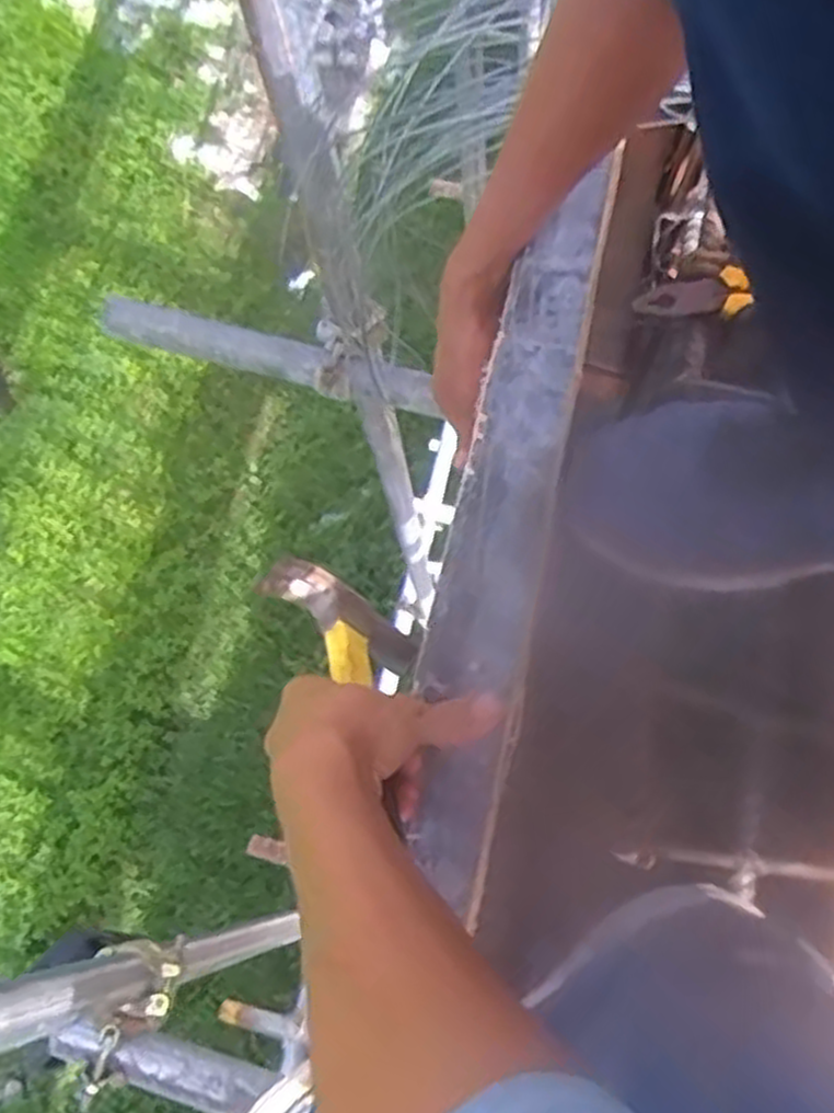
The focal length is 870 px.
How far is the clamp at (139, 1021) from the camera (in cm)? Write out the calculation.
Edge pixels: (104, 945), (87, 1107)
Actual size ≈ 15.3 cm
Size in pixels = sqrt((104 - 87)^2 + (1107 - 945)^2) = 163 px
Depth = focal length * actual size / size in pixels = 870 * 15.3 / 163 = 81.7 cm
